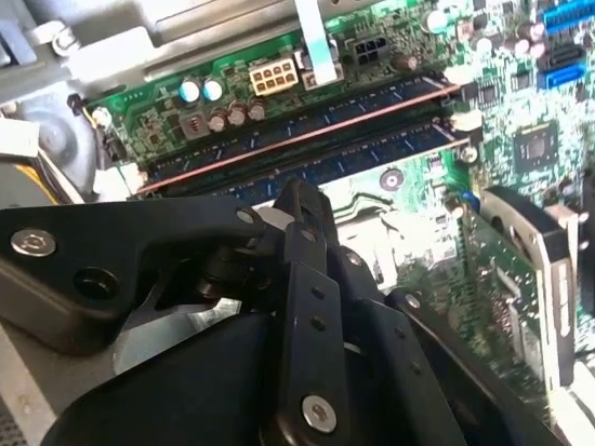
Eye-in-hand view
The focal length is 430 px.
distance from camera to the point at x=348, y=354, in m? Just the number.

0.090

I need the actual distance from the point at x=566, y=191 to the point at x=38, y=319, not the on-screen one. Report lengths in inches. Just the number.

9.4

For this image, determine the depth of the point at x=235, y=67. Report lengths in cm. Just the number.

18.4

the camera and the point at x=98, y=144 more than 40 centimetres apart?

no

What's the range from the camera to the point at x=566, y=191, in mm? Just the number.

220

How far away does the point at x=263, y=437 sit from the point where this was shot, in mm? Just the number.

62

